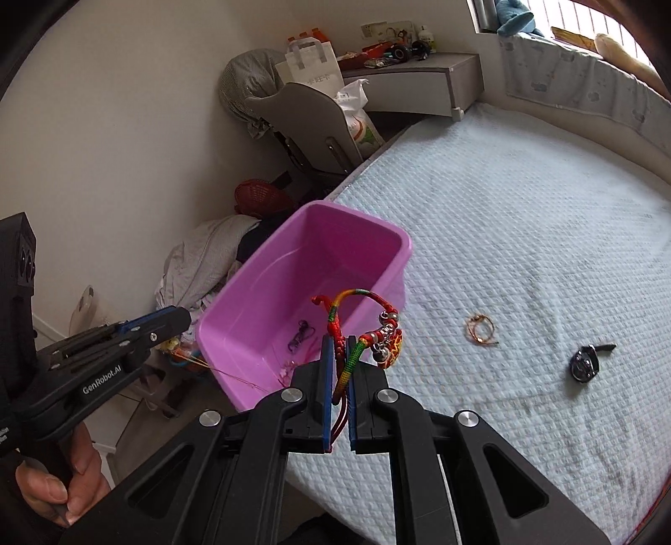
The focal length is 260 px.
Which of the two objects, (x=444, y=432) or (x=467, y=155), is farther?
(x=467, y=155)

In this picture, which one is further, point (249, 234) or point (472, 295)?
point (249, 234)

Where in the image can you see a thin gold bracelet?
(480, 329)

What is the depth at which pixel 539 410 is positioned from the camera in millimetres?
307

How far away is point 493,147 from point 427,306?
64.6 centimetres

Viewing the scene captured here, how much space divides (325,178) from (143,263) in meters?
1.04

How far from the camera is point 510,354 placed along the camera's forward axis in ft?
1.25

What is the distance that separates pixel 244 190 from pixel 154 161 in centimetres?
51.7

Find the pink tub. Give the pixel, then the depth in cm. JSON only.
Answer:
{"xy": [260, 293], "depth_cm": 50.7}

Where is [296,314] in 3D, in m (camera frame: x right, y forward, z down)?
(-0.093, 0.588, 0.066)

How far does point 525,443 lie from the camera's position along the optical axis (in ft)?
0.94

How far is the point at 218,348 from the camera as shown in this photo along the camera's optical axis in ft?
1.43

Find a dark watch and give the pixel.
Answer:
[585, 362]

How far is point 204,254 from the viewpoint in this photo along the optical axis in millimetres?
1039

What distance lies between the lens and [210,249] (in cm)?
104.2

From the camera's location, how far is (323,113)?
2.330 feet

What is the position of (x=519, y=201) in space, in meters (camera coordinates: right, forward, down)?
(0.483, 0.533, -0.224)

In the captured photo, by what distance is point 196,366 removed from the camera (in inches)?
38.88

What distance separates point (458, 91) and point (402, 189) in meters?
0.47

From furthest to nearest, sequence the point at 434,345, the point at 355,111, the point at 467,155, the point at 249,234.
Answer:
1. the point at 249,234
2. the point at 355,111
3. the point at 467,155
4. the point at 434,345
